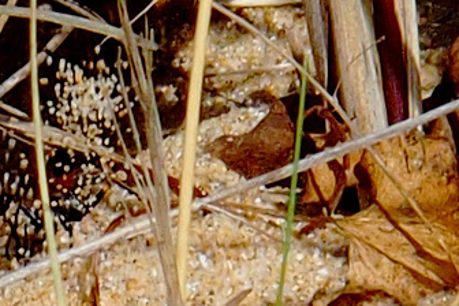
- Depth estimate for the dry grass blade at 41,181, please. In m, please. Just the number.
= 0.297
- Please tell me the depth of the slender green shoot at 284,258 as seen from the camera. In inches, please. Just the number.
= 11.5
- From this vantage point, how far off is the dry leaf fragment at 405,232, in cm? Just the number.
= 38.0
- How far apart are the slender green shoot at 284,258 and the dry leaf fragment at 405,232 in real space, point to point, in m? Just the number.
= 0.097
